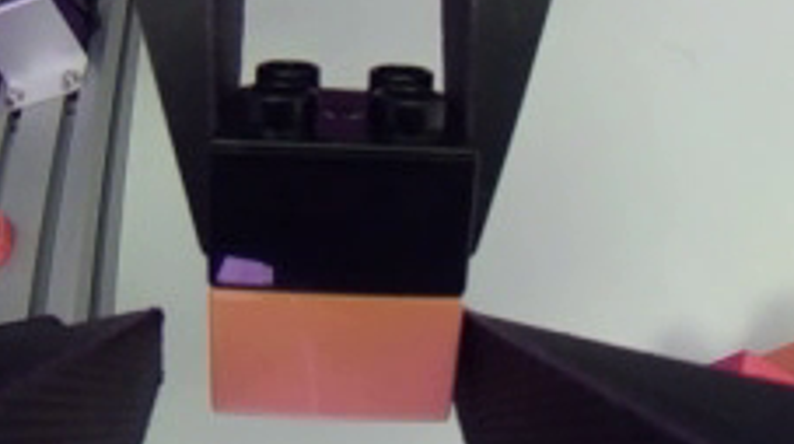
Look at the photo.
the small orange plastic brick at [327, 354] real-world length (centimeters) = 3.1
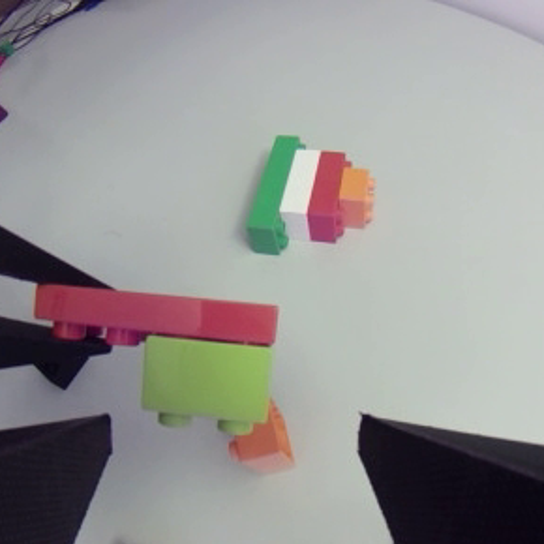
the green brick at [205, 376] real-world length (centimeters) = 3.0
